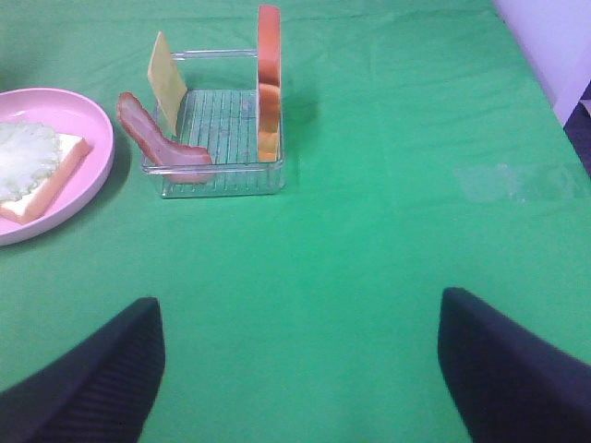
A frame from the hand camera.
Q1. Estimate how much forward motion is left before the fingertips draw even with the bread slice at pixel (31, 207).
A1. 30.3 cm

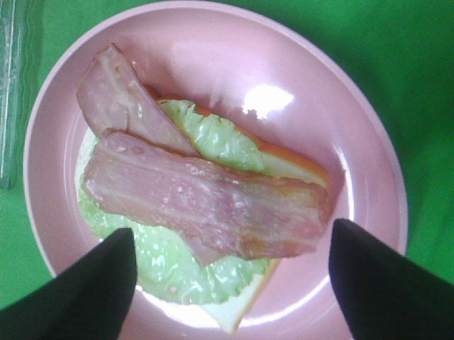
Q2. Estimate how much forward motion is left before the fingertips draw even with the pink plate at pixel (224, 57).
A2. 9.0 cm

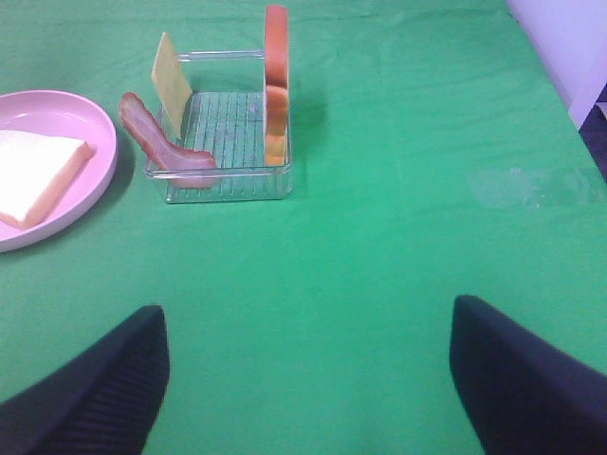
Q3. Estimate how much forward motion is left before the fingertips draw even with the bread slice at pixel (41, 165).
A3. 34.3 cm

